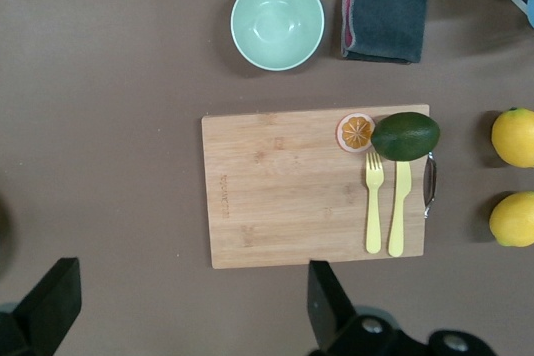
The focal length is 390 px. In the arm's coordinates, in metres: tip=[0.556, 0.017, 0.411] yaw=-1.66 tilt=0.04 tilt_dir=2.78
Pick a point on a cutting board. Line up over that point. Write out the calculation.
Cutting board: at (288, 192)
Where the gripper would land: (216, 127)
Gap right in the picture: about 0.106 m
Gap up in the picture: about -0.099 m
Picture right, in the arm's axes = (cos(yaw), sin(yaw)) = (cos(-1.66), sin(-1.66)) = (-0.089, -0.996)
Picture up, in the arm's axes = (-sin(yaw), cos(yaw)) = (0.996, -0.089)
Move = gap right * picture right + gap up * picture up = 0.106 * (-0.089, -0.996) + (-0.099) * (0.996, -0.089) = (-0.108, -0.097) m
New position = tip + move = (0.556, 0.017) + (-0.108, -0.097) = (0.448, -0.080) m
Length of the move = sqrt((-0.108)^2 + (-0.097)^2) = 0.145 m
Lined up already (within 0.02 m)? 0.145 >= 0.02, so no
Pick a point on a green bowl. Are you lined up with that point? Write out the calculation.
Green bowl: at (277, 21)
Where the gripper would land: (216, 127)
Gap right in the picture: about 0.087 m
Gap up in the picture: about 0.147 m
Picture right, in the arm's axes = (cos(yaw), sin(yaw)) = (cos(-1.66), sin(-1.66)) = (-0.089, -0.996)
Picture up, in the arm's axes = (-sin(yaw), cos(yaw)) = (0.996, -0.089)
Move = gap right * picture right + gap up * picture up = 0.087 * (-0.089, -0.996) + 0.147 * (0.996, -0.089) = (0.139, -0.100) m
New position = tip + move = (0.556, 0.017) + (0.139, -0.100) = (0.695, -0.083) m
Length of the move = sqrt(0.139^2 + (-0.100)^2) = 0.171 m
Lined up (within 0.02 m)? 0.171 >= 0.02, so no
